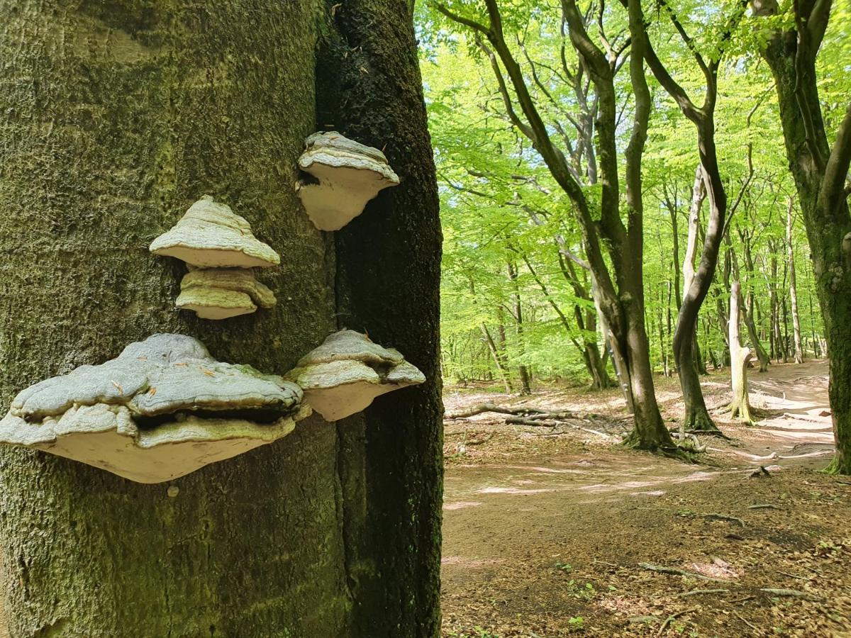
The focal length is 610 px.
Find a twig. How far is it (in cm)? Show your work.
Position in the image: (678, 571)
Endpoints: (638, 564), (727, 581)
Apparent size = sqrt((727 - 638)**2 + (581 - 564)**2) = 91 px
Actual size ~ 56.5 cm
Distance = focal length * actual size / apparent size = 610 * 56.5 / 91 = 378.7 cm
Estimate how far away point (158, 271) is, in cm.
217.6
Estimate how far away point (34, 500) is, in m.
2.137
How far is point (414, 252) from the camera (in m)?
2.483
